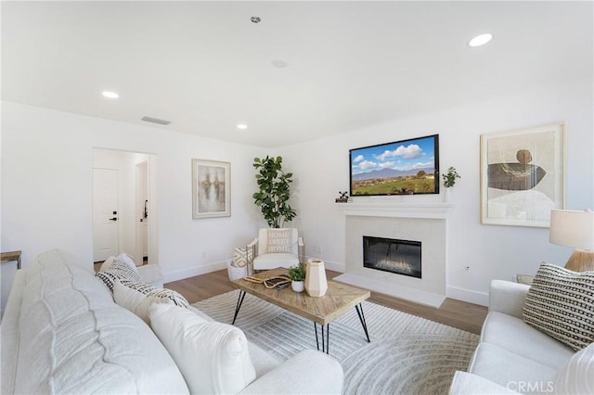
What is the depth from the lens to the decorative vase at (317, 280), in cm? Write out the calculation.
Opposite edges: (316, 259), (316, 297)
Actual size parallel to the image plane ≈ 32.4 cm
Size in pixels = 297 - 259 = 38 px
Focal length ≈ 250 px
Distance = focal length × actual size / size in pixels = 250 × 32.4 / 38 = 213.2 cm
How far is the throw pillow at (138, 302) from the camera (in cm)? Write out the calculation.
Opposite edges: (113, 282), (171, 301)
Actual size parallel to the image plane ≈ 30.4 cm
Size in pixels = √((171 - 113)² + (301 - 282)²) = 61 px
Distance = focal length × actual size / size in pixels = 250 × 30.4 / 61 = 124.6 cm
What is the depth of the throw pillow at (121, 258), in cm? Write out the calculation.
Opposite edges: (100, 267), (137, 267)
Actual size parallel to the image plane ≈ 30.4 cm
Size in pixels = 137 - 100 = 37 px
Distance = focal length × actual size / size in pixels = 250 × 30.4 / 37 = 205.4 cm
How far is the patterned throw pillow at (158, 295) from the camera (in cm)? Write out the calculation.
Opposite edges: (117, 281), (188, 301)
Actual size parallel to the image plane ≈ 39.5 cm
Size in pixels = √((188 - 117)² + (301 - 281)²) = 74 px
Distance = focal length × actual size / size in pixels = 250 × 39.5 / 74 = 133.4 cm
